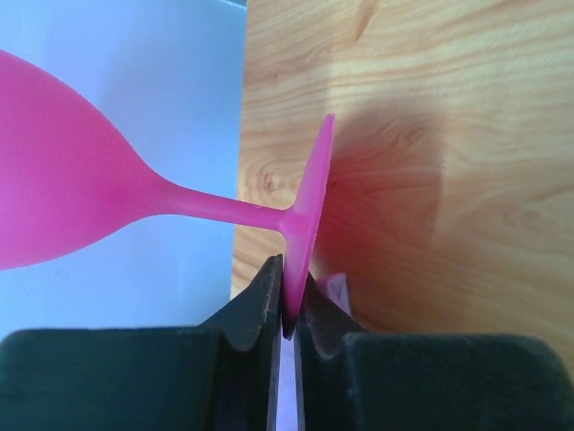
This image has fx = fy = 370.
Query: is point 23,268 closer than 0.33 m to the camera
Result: yes
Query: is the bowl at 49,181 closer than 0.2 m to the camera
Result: yes
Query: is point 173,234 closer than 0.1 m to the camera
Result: no
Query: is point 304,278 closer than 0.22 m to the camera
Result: yes
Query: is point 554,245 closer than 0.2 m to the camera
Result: yes
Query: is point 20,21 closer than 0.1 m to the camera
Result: no
